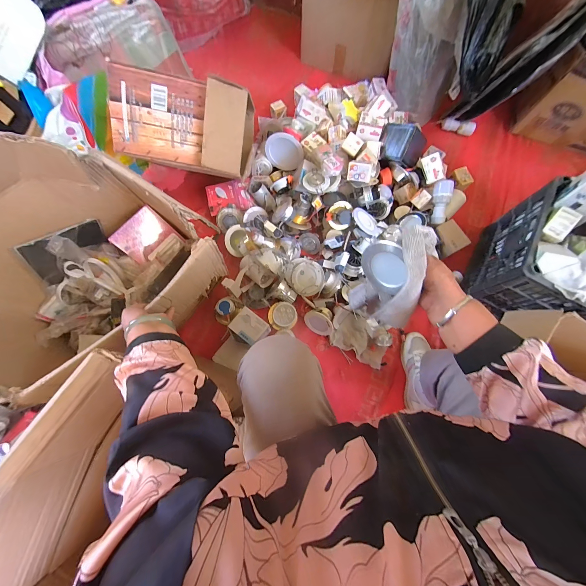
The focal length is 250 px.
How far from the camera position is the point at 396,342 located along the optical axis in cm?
83.2

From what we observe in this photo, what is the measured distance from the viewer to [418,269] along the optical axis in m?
0.36

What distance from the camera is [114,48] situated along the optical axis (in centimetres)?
86.0

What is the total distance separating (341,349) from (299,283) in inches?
9.98

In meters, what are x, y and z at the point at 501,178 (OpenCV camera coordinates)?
(0.898, -0.493, 1.077)

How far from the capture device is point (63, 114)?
0.80m

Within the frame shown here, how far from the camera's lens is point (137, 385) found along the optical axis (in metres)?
0.31

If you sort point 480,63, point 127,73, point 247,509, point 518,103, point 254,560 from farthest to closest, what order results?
point 518,103, point 480,63, point 127,73, point 247,509, point 254,560

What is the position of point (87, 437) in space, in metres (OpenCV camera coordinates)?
(-0.407, 0.286, 0.496)

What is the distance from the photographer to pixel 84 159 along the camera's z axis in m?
0.56

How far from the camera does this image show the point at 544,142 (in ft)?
3.67

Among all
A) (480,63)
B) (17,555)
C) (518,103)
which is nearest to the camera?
(17,555)

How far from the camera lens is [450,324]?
1.189 feet

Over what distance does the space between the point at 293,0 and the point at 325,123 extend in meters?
0.88

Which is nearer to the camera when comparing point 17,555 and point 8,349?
point 17,555

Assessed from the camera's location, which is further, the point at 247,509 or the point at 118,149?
the point at 118,149

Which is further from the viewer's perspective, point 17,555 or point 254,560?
point 17,555

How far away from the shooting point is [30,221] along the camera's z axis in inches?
24.69

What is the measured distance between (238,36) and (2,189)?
1.30 metres

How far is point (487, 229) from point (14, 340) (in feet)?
5.10

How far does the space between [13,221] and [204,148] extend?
484 millimetres

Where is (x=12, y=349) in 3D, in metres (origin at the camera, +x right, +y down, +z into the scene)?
(-0.751, 0.152, 0.672)

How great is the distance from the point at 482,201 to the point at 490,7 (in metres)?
0.57
